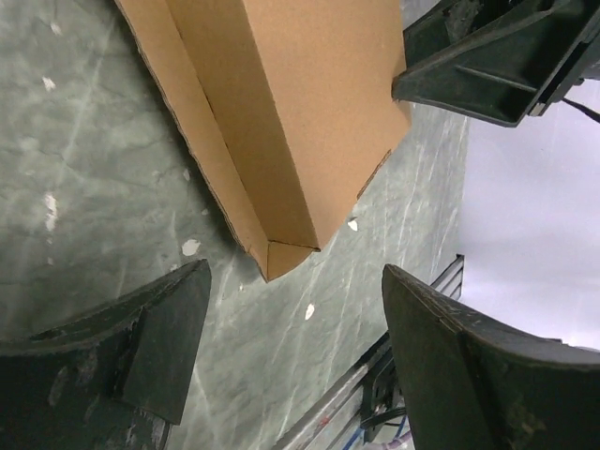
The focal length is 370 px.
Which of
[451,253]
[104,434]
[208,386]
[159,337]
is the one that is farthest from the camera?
[451,253]

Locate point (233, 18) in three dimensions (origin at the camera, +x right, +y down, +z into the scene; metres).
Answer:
(-0.020, -0.065, 0.113)

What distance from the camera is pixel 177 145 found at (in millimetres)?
135

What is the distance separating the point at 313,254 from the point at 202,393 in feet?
0.326

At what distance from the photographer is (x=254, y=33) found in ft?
0.377

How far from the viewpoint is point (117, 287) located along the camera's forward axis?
124mm

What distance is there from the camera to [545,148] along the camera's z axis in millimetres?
531

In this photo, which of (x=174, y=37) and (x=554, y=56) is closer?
(x=174, y=37)

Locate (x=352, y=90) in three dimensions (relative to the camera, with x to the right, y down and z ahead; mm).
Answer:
(25, -65, 172)

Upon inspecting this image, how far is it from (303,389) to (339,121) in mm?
169

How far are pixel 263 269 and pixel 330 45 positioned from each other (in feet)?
0.331

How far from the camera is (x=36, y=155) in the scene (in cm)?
9.9

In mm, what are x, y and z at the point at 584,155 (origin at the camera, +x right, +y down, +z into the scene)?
(398, -101, 506)

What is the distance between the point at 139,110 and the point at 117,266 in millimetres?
53

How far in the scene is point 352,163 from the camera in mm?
181

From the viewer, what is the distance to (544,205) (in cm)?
54.4

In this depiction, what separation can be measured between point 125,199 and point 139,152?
0.017 metres

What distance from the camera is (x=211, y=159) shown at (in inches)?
5.58

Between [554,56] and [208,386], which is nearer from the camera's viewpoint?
[208,386]

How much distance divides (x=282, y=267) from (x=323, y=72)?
0.284ft

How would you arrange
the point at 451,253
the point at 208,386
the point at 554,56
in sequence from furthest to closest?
1. the point at 451,253
2. the point at 554,56
3. the point at 208,386

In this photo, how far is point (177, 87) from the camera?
125 millimetres

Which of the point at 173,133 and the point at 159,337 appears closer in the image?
the point at 159,337
